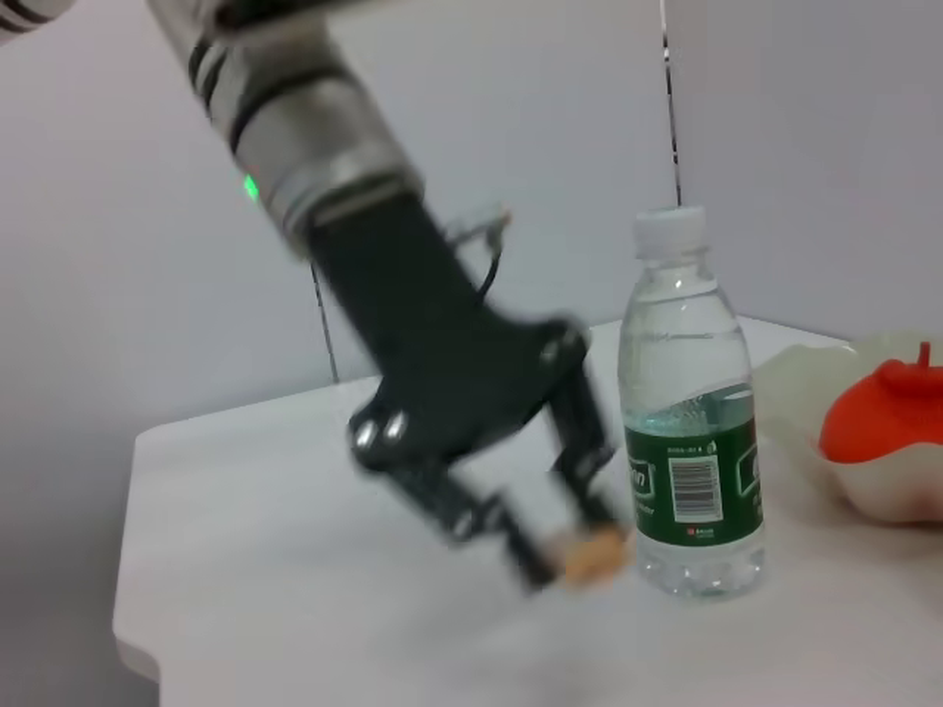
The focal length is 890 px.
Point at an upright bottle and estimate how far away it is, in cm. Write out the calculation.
Location: (691, 413)
Edges: (668, 210), (707, 597)
Apparent span = √((707 - 668)² + (597 - 210)²) = 389 px
Physical span ≈ 17.7 cm
Depth = focal length · physical span / apparent span = 890 · 17.7 / 389 = 40.5 cm
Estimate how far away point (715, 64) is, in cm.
86.0
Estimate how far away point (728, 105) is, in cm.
85.5
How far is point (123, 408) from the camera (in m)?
0.841
